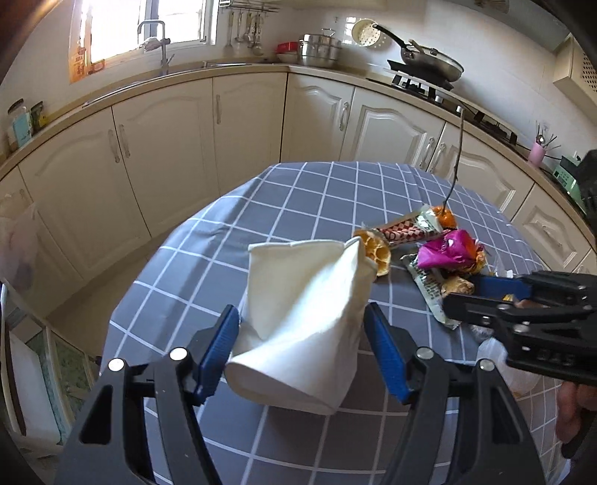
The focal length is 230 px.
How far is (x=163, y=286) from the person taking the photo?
144 millimetres

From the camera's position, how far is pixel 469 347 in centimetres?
13.3

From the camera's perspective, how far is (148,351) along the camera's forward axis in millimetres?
111

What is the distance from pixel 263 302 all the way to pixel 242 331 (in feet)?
0.062

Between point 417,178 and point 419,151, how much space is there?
618mm

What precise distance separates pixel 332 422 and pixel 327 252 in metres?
0.098

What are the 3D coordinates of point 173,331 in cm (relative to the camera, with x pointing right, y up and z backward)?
(-8.1, -5.3, -12.4)

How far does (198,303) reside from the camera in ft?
0.460

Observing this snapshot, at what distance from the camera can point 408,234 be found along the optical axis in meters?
0.184

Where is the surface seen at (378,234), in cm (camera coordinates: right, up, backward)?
(6.5, 1.2, -18.4)

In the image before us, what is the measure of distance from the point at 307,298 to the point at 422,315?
0.098 meters

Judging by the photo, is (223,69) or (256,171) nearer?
(223,69)

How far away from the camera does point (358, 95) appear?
800 mm

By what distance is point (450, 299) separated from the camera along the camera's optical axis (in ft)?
0.414

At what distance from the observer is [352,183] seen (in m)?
0.262

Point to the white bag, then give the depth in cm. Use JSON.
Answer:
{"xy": [310, 284], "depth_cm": 12.1}

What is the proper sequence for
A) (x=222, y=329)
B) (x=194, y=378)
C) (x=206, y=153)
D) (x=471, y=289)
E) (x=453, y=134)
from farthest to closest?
1. (x=206, y=153)
2. (x=453, y=134)
3. (x=471, y=289)
4. (x=222, y=329)
5. (x=194, y=378)

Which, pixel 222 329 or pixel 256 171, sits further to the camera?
pixel 256 171
